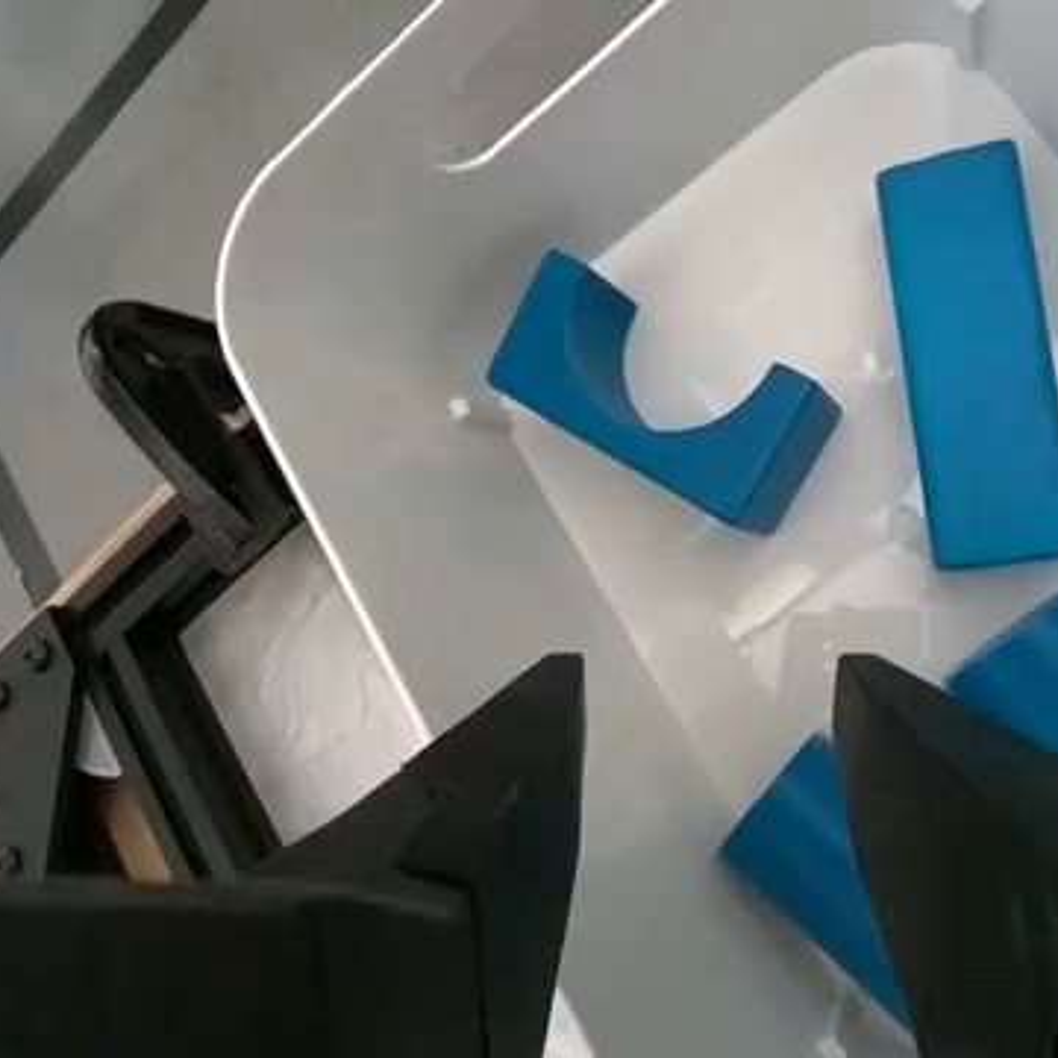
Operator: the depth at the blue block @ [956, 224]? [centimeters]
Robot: Around 17.4 centimeters.
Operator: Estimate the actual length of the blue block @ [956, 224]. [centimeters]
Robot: Around 7.6 centimeters.
